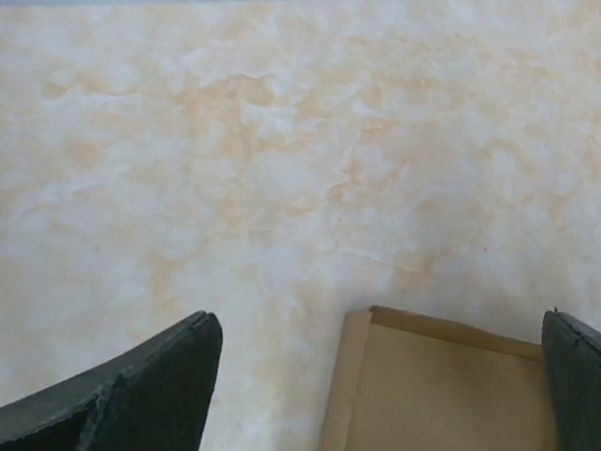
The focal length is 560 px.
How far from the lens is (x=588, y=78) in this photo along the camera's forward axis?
1.780 feet

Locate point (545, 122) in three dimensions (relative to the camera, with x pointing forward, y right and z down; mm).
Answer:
(519, 237, -100)

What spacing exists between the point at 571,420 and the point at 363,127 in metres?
0.38

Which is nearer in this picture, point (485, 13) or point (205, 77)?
point (205, 77)

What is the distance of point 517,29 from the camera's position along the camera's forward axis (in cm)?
53.7

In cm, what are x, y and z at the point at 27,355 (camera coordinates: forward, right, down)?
(39.4, -17.9, 8.7)

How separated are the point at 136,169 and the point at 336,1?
0.23 meters

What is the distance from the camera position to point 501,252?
47.9cm

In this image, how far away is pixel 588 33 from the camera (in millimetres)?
556

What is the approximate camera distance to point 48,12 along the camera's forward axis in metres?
0.45

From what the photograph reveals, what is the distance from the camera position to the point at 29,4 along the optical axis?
45.0 centimetres

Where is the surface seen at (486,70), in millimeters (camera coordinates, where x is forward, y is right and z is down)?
(519, 176, -147)

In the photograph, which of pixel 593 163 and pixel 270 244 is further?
pixel 593 163

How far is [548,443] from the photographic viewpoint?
44.7 cm

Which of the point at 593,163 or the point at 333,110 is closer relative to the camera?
the point at 333,110

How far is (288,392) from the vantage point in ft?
1.37

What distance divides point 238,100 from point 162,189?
9.5 cm

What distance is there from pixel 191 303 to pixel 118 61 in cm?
19.2

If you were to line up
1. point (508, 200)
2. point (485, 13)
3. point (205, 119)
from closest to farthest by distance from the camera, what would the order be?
point (205, 119), point (508, 200), point (485, 13)

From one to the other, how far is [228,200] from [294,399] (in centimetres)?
16.0

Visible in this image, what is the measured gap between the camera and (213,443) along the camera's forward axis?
401 millimetres

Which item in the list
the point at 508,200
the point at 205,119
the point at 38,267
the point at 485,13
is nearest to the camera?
the point at 38,267

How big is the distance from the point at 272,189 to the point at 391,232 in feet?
0.34
